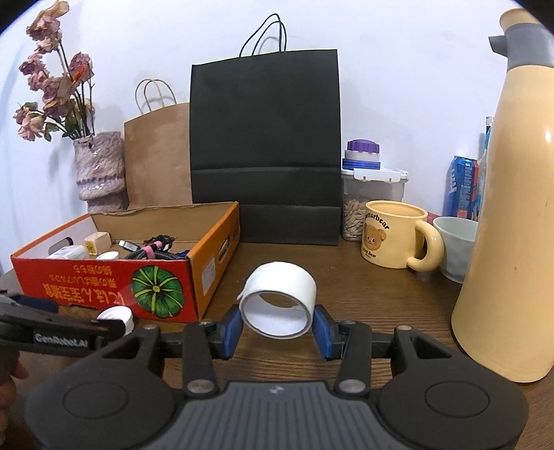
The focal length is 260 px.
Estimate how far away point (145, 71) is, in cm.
44.7
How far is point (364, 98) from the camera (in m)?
0.423
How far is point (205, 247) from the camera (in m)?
0.250
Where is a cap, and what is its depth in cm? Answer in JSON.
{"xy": [358, 144], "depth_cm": 37.0}
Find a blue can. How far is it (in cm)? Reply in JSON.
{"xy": [460, 202], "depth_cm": 41.5}
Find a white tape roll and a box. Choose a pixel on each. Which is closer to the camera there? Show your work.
White tape roll: pixel (289, 280), depth ≈ 13.3 cm
Box: pixel (179, 288), depth ≈ 21.8 cm
Comparison: 13.3 < 21.8
Answer: white tape roll
